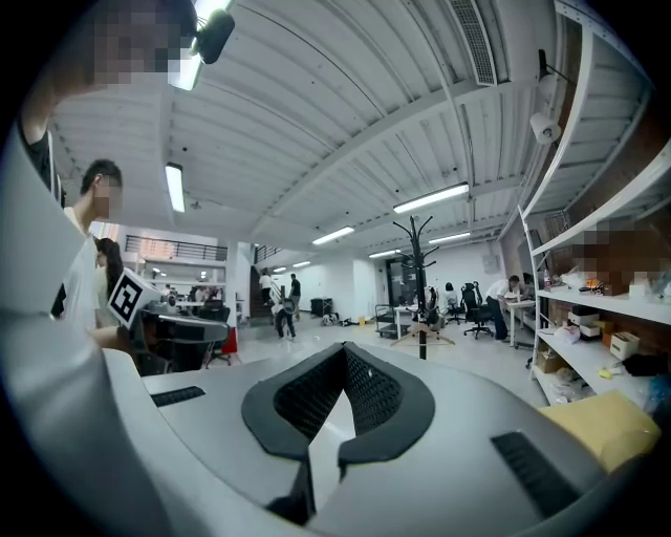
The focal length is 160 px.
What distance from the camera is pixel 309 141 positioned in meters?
1.54

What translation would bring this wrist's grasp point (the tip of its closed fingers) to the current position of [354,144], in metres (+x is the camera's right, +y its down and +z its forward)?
(0.138, -1.372, 1.370)

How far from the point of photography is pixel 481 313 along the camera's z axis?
8.659ft

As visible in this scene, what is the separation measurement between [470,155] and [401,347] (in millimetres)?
3507

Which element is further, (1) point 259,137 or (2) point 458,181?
(2) point 458,181

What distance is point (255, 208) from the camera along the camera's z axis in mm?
2855

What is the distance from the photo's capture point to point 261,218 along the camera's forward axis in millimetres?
3281

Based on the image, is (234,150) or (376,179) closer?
(234,150)

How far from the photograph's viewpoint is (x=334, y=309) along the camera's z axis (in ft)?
18.89

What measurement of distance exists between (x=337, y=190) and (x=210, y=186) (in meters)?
2.14

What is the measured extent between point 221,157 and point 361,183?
2064mm

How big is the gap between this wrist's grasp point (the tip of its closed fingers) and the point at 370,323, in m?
5.63

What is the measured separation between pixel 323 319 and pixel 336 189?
4.37 metres

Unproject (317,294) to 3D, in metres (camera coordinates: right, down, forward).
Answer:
(-1.026, 1.183, 6.169)

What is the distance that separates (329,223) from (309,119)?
2.71m

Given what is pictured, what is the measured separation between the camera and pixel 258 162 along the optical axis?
1.73 metres

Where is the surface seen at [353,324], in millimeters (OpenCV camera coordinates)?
(384, 2101, 5297)

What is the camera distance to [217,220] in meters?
3.08

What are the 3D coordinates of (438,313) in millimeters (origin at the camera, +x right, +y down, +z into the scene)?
(2339, 1186, 3415)

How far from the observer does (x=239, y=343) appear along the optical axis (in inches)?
125.04

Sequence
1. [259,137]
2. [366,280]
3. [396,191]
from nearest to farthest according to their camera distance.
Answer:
[259,137], [396,191], [366,280]

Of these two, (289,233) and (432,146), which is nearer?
(432,146)

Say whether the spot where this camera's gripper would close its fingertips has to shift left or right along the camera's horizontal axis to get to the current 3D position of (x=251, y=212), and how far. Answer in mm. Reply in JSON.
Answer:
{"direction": "left", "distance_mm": 1922}

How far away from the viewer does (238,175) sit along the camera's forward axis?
1.89 m

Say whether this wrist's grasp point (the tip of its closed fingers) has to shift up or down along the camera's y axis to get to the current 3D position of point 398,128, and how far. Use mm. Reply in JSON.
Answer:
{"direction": "up", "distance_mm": 1365}

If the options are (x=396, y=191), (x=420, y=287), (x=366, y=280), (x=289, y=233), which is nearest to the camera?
(x=420, y=287)

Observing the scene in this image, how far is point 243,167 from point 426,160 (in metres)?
2.55
